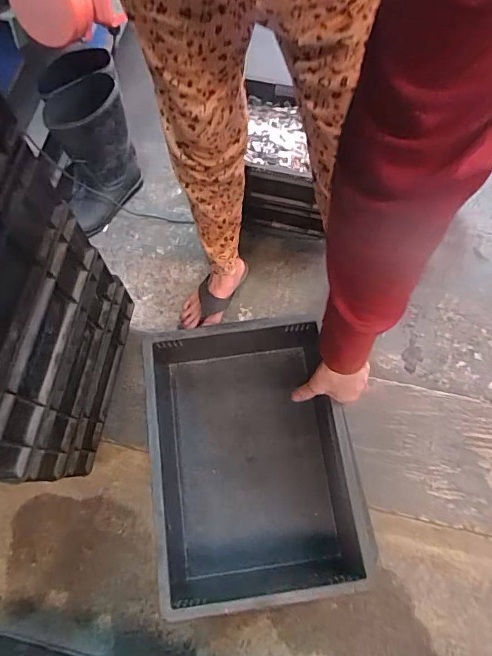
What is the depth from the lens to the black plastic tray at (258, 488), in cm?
58.8
